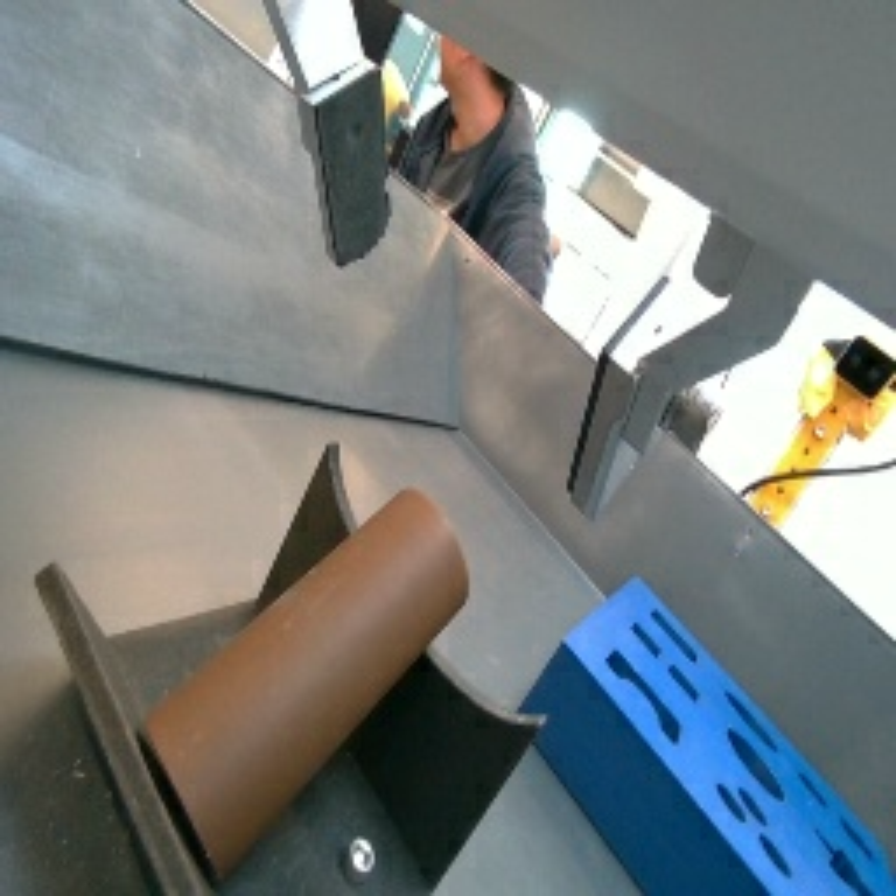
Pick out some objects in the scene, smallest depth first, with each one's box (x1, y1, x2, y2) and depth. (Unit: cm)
1. brown cylinder: [144, 490, 469, 878]; 14.4 cm
2. black cradle holder: [35, 444, 542, 896]; 20.5 cm
3. blue block with holes: [522, 581, 896, 896]; 28.7 cm

